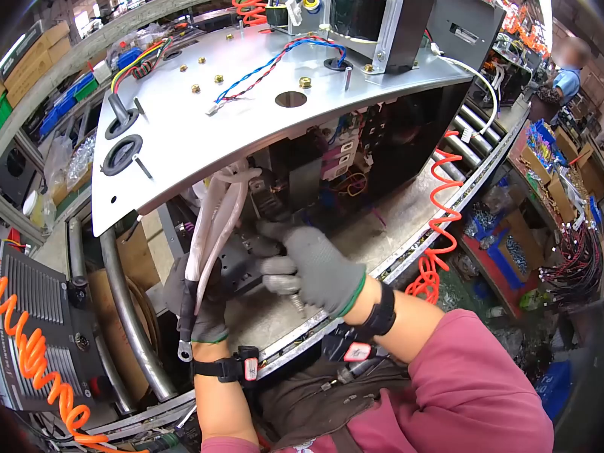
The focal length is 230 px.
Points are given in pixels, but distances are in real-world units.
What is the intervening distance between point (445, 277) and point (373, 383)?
994mm

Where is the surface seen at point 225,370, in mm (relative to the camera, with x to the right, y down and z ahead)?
(-106, 195, 258)

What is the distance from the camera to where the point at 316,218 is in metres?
0.451

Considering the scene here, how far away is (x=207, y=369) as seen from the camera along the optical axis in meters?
0.255

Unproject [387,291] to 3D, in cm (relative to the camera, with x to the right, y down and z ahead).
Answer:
(9.6, 7.3, 24.3)

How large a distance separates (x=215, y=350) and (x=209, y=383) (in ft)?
0.174

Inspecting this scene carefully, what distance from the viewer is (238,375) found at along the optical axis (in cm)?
28.0

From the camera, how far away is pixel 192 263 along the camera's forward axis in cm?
22.1

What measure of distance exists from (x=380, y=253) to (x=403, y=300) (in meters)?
0.177

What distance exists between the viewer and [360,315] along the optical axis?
232 mm

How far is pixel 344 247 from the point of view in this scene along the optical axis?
16.87 inches

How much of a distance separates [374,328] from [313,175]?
19.5 centimetres

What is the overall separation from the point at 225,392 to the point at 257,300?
0.172 meters

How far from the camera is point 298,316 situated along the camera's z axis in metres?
0.371

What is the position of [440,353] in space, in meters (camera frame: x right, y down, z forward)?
(0.140, 0.130, 0.179)

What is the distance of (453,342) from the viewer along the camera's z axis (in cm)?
17.9

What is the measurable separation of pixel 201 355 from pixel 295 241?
0.212m

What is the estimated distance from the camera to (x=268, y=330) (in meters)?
0.357
